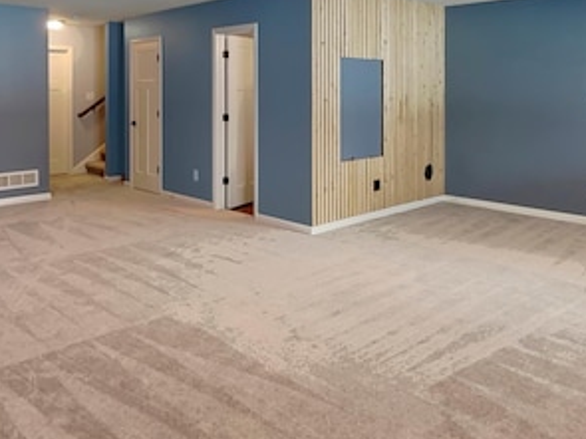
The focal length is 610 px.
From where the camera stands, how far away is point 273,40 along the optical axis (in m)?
6.22

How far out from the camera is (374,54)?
6432 mm

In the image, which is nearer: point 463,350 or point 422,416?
point 422,416

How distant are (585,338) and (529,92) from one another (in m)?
4.05

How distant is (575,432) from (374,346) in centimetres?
112

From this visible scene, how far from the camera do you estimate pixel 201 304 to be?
3887mm

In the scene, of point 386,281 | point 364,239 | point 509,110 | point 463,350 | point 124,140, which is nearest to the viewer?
point 463,350

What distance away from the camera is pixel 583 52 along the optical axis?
6055 millimetres

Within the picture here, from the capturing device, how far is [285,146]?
6216 millimetres

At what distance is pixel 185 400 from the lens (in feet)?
8.76

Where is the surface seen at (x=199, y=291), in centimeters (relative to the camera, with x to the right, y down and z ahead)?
(-61, 48, 417)

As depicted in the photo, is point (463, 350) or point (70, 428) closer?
point (70, 428)

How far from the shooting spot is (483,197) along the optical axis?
23.5 feet

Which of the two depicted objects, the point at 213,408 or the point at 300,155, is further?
the point at 300,155

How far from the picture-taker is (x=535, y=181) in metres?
6.62

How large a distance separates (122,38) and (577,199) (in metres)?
6.62

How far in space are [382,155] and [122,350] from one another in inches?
165

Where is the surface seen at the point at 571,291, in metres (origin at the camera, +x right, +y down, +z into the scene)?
(1.92, 0.49, 4.08)

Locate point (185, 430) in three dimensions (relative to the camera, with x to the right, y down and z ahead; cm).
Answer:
(-41, 82, 243)

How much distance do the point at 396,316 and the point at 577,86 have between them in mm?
3951

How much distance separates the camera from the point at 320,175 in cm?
601

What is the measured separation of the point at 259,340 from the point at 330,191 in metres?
3.01

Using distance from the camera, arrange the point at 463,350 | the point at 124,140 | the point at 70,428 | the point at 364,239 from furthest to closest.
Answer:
the point at 124,140
the point at 364,239
the point at 463,350
the point at 70,428
